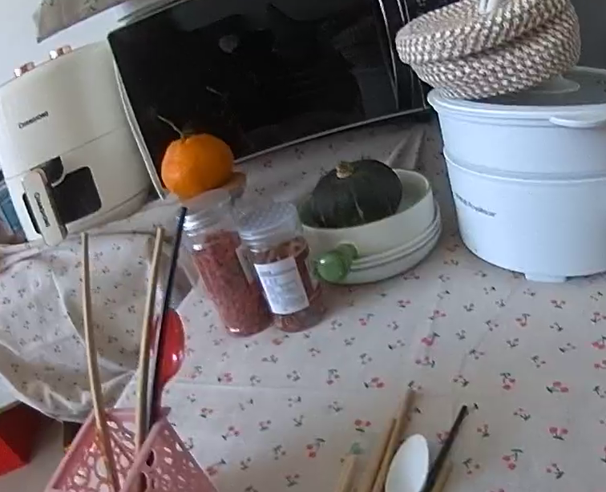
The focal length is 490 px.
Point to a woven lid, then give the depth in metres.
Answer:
(490, 38), 0.357 metres

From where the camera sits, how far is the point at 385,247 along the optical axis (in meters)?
0.487

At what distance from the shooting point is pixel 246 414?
41.0cm

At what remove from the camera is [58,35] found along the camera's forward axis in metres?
0.830

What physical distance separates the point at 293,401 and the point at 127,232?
428mm

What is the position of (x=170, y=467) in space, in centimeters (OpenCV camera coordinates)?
(-9.1, 13.5, 28.9)

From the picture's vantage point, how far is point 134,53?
584 millimetres

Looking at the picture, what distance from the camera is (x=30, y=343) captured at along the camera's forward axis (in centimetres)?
72.2

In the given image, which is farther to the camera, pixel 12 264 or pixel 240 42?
pixel 12 264

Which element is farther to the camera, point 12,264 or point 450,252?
point 12,264

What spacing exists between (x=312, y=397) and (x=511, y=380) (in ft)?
0.546

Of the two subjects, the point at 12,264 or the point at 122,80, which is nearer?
the point at 122,80

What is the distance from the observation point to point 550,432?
29.5 centimetres

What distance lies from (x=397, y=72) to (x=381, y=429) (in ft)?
1.573

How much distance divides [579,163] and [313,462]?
1.062ft

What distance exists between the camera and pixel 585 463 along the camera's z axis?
0.262 meters

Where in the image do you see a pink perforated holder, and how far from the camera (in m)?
[137, 490], 0.259 m

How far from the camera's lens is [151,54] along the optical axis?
1.930 ft

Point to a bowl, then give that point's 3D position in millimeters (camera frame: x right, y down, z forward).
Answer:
(402, 231), at (98, -16, 488)

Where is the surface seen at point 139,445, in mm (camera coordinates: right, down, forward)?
(-107, 116, 281)

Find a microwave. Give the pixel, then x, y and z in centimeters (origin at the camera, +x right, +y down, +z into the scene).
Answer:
[277, 62], at (-4.2, -24.4, 62.2)
